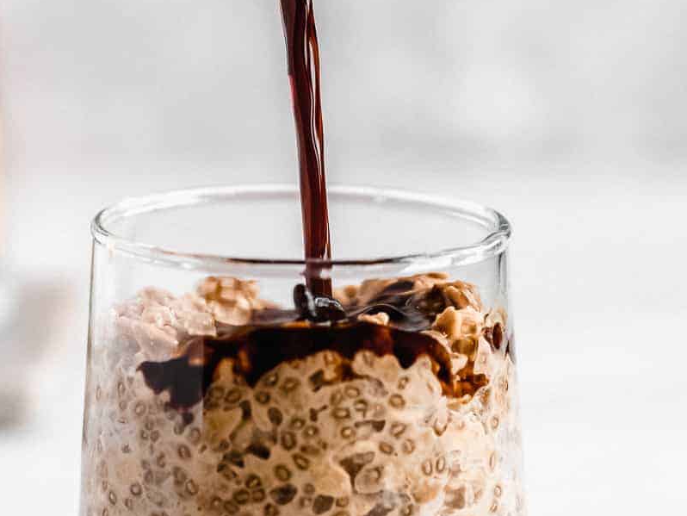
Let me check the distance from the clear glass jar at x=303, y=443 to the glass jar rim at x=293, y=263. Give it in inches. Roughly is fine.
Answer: The distance is about 1 inch.
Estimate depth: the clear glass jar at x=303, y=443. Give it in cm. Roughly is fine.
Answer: 44 centimeters.
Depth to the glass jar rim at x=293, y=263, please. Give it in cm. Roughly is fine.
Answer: 44 centimeters from the camera.
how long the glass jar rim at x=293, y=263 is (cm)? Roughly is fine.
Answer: Probably 7 centimeters.
